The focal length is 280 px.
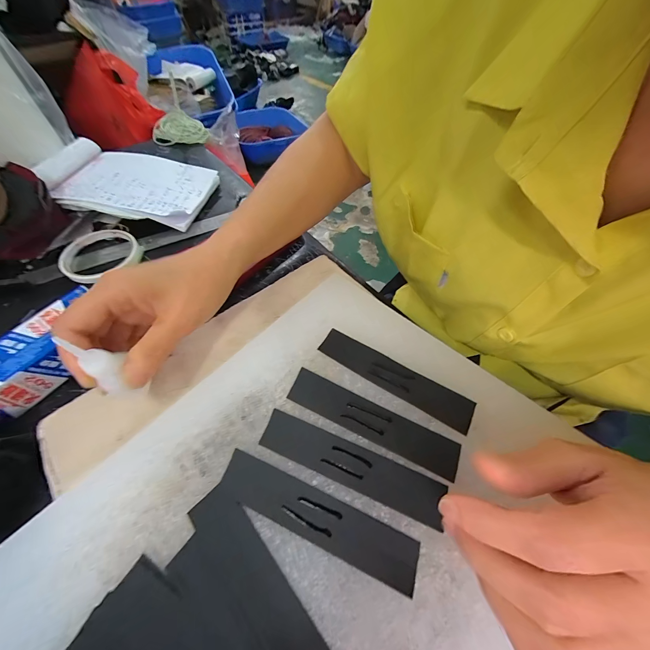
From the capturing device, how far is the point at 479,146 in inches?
7.69

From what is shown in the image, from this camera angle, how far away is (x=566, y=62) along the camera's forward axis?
131 millimetres

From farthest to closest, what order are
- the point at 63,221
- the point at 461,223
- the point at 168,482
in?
1. the point at 63,221
2. the point at 461,223
3. the point at 168,482

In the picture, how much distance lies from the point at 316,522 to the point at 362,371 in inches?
4.08

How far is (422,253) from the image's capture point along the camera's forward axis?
0.877 feet

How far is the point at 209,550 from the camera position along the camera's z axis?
16.0 cm

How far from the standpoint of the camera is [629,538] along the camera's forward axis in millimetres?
98

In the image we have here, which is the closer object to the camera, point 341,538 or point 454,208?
point 341,538

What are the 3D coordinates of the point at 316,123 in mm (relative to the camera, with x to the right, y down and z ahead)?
(-9, -219, 303)

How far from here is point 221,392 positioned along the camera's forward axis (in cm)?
21.2

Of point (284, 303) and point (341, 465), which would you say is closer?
point (341, 465)

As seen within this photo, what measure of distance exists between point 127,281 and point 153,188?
303mm

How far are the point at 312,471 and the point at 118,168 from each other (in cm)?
50.2

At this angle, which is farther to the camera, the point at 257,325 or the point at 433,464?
the point at 257,325

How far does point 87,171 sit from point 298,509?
0.542m

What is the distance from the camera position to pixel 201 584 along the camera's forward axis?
151mm

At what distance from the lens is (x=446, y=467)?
0.183 m

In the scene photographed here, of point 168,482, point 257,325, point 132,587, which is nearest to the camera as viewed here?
point 132,587

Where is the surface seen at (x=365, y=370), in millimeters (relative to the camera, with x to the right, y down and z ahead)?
(33, 36, 222)

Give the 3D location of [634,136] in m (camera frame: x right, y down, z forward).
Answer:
(0.157, -0.096, 0.141)

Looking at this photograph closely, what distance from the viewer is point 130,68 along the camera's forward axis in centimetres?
131.5

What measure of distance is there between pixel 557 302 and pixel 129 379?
29.8 cm

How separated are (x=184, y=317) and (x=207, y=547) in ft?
0.468
